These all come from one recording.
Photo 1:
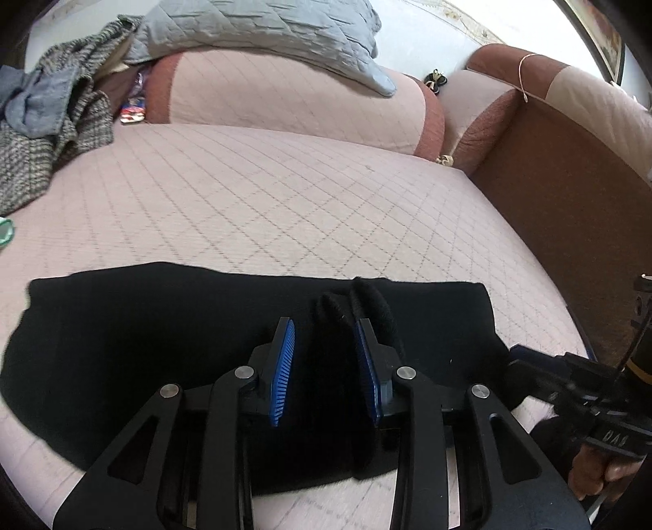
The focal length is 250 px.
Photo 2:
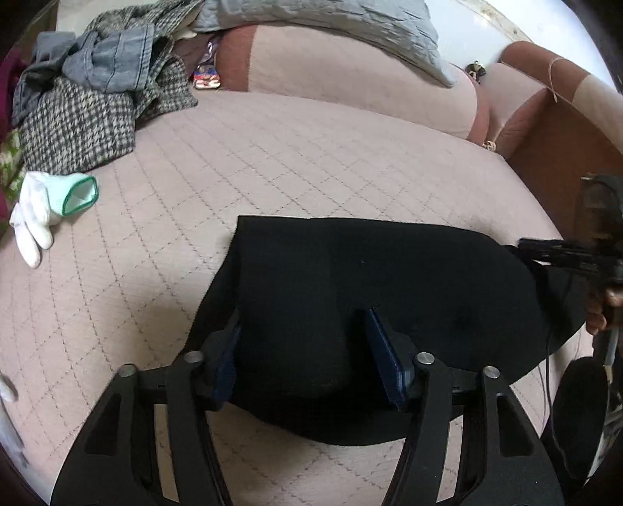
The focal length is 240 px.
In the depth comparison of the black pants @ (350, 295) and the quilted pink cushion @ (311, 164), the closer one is the black pants.
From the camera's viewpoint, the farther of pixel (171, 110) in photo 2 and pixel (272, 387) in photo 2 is pixel (171, 110) in photo 2.
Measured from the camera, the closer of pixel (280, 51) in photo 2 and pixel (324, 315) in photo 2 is pixel (324, 315) in photo 2.
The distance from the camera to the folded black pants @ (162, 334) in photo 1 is 0.108m.
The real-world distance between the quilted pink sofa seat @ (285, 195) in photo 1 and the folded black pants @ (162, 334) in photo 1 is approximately 0.225m.
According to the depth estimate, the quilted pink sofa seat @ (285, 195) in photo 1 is 0.294m from the camera.
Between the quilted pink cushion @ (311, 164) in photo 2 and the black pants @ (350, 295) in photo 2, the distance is 0.187m.
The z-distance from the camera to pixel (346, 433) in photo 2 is 0.096m.
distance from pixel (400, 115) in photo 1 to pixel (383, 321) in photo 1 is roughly 0.576m
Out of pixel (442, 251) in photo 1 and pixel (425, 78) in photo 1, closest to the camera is pixel (442, 251) in photo 1.
